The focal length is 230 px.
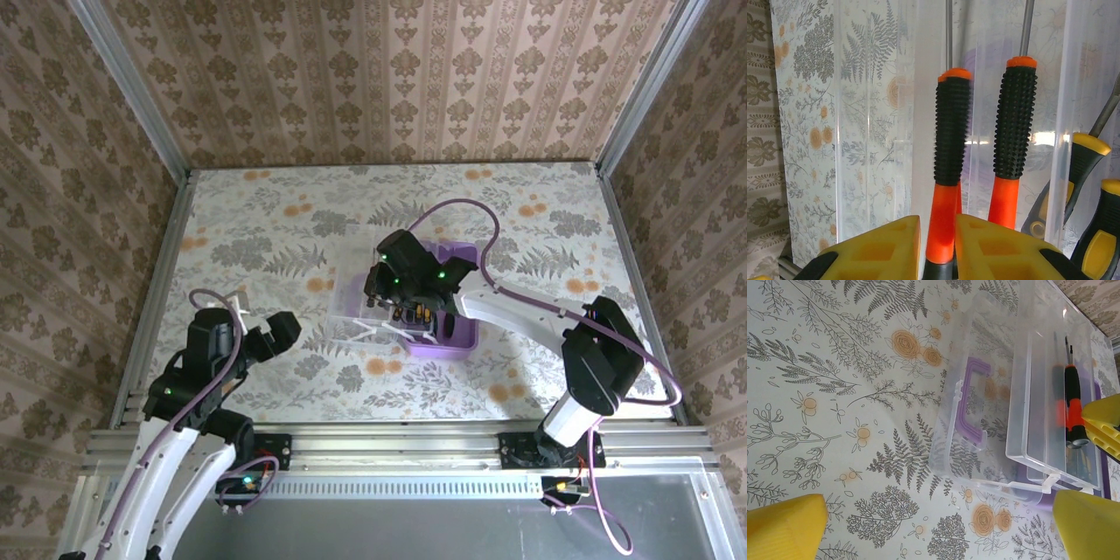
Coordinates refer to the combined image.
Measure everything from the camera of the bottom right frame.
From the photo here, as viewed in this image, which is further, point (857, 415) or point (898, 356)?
point (898, 356)

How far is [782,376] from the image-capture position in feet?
0.678

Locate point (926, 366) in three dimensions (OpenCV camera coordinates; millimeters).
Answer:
(-12, -71, 302)

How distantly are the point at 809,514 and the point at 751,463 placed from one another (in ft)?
0.461

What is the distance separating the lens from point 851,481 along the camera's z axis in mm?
220

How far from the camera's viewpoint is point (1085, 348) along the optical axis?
0.299m

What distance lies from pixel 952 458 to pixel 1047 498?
0.444ft

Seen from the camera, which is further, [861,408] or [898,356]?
[898,356]

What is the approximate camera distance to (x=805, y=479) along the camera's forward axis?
0.654ft

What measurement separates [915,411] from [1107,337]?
0.870m

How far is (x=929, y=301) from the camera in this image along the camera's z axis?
0.332 metres

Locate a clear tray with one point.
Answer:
[1038, 414]

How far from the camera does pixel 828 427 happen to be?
219 millimetres

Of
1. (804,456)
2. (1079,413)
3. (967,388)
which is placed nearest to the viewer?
(804,456)

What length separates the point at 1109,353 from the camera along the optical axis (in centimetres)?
75.0

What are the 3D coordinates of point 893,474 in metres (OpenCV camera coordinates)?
(-0.045, 0.058, 0.246)

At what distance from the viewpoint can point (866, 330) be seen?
264 mm

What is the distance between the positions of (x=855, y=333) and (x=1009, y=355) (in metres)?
0.277
